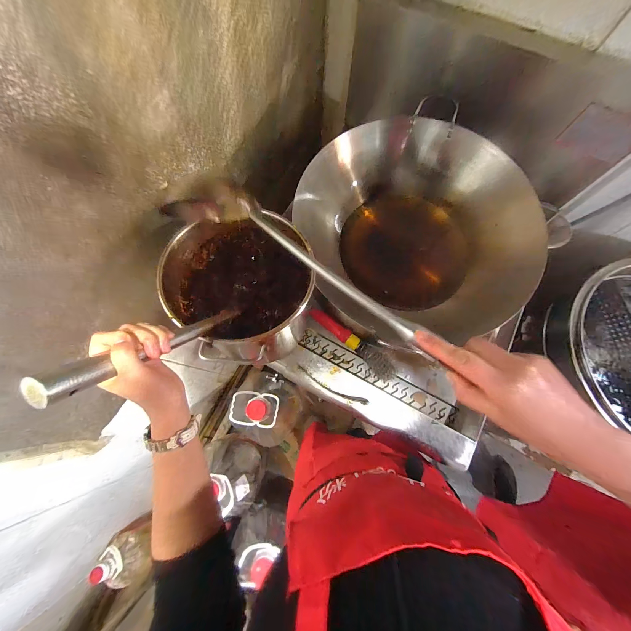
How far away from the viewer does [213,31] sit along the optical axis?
465 mm

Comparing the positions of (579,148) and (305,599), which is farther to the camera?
(579,148)

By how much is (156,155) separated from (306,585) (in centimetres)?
61.8

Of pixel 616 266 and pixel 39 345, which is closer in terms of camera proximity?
pixel 39 345

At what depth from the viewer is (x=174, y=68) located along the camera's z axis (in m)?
0.42

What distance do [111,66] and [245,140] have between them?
0.35 meters

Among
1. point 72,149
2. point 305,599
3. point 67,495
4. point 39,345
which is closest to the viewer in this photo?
point 305,599

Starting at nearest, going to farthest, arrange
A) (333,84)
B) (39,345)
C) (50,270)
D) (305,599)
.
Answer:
(305,599), (50,270), (39,345), (333,84)

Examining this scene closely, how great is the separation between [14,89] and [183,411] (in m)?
0.39

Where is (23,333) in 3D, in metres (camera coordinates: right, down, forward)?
(-0.440, 0.028, 0.409)

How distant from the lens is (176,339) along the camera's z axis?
1.156ft

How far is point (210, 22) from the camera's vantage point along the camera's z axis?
0.45 meters

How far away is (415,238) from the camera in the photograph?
70.4cm

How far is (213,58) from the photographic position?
19.25 inches

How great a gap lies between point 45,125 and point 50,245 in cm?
15.0

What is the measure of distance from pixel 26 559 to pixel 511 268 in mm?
1297

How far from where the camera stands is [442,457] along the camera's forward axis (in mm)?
613

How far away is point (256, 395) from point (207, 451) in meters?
0.27

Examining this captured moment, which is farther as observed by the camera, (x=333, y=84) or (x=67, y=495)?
(x=333, y=84)

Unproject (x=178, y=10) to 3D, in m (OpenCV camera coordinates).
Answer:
(-0.199, -0.441, 0.393)

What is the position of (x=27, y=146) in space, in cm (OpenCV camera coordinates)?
(-33.3, -19.6, 31.4)

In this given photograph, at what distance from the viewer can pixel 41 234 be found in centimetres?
36.5

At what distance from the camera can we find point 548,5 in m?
0.53
